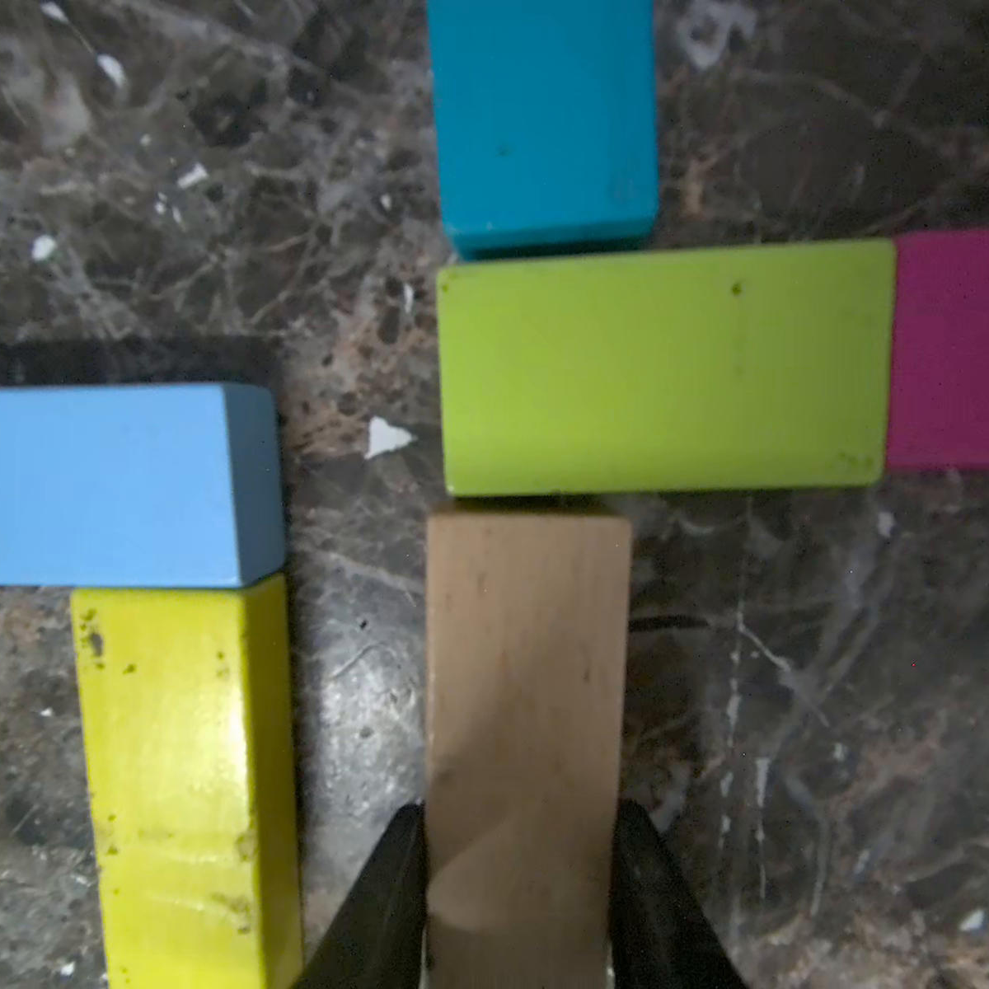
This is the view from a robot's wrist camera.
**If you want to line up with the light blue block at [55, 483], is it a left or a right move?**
Left

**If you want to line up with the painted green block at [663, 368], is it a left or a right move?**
Right

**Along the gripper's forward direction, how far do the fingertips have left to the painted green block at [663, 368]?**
0.5 in

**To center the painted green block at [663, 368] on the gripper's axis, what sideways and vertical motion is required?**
Right 0.8 in; up 2.8 in

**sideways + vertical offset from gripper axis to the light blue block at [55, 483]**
Left 2.8 in; up 2.1 in

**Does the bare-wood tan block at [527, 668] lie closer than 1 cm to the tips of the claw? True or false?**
False

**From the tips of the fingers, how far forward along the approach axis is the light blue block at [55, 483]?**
0.6 in

